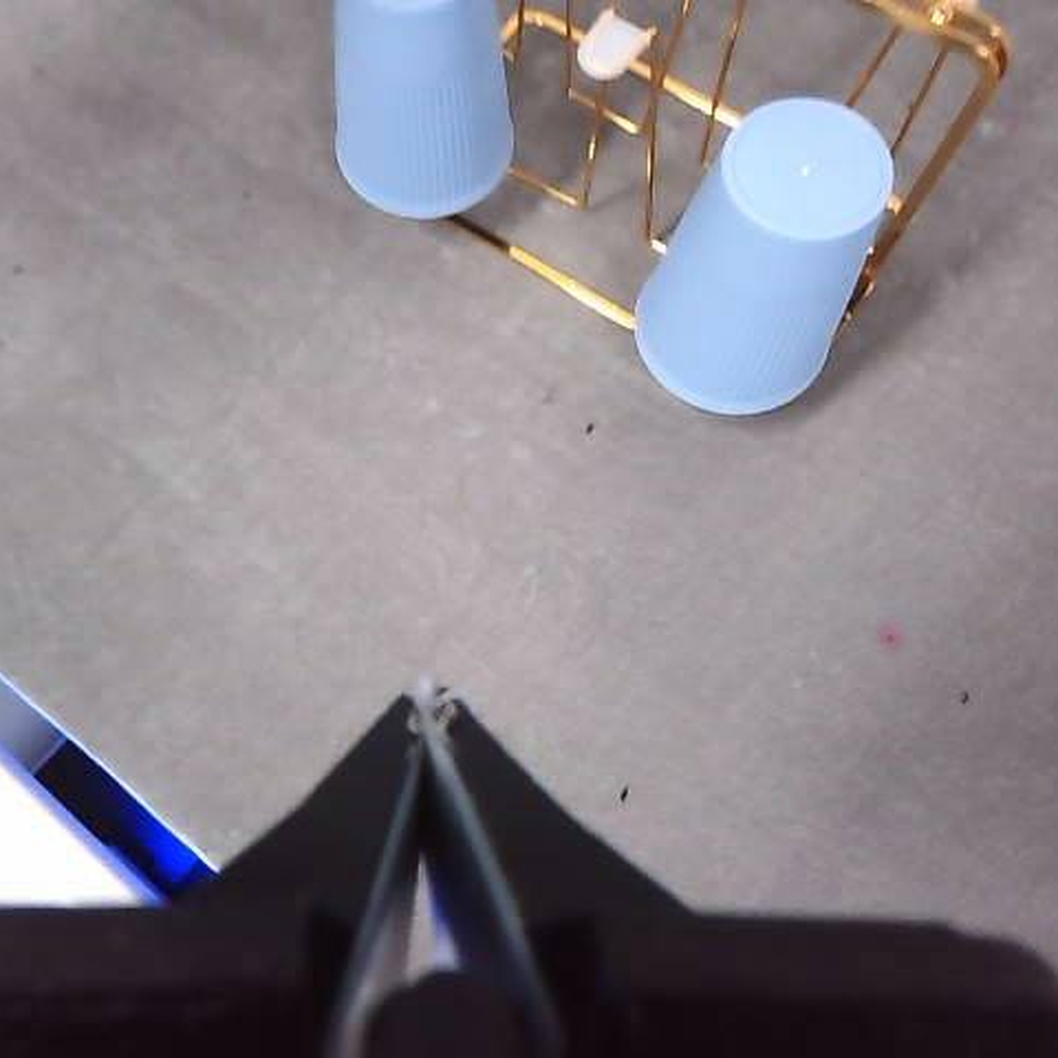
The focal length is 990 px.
Along its longest axis, the ribbed blue cup seen at x=739, y=309 measures thirteen centimetres.
In this image, the depth of the ribbed blue cup seen at x=739, y=309 is roughly thirty-six centimetres.
The ribbed blue cup seen at x=739, y=309 is approximately six centimetres in width.
